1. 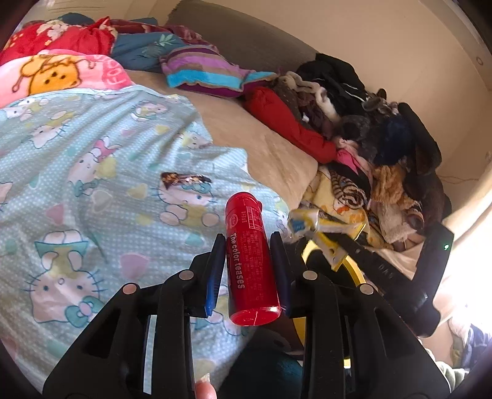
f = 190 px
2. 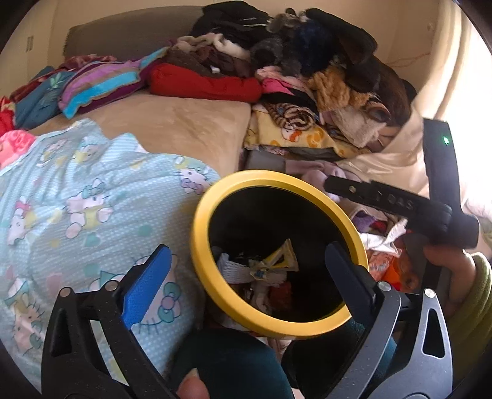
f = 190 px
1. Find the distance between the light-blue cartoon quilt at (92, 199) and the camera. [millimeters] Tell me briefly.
225 mm or so.
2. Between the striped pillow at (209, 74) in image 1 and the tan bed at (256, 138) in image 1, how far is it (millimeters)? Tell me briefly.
roughly 314 mm
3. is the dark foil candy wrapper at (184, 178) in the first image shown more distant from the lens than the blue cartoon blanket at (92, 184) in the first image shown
Yes
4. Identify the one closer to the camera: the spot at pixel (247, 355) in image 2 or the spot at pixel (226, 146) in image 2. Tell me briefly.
That's the spot at pixel (247, 355) in image 2.
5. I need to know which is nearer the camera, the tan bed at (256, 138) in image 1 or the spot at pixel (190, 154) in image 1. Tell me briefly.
That's the spot at pixel (190, 154) in image 1.
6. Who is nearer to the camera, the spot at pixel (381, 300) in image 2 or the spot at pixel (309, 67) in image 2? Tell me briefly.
Looks like the spot at pixel (381, 300) in image 2.
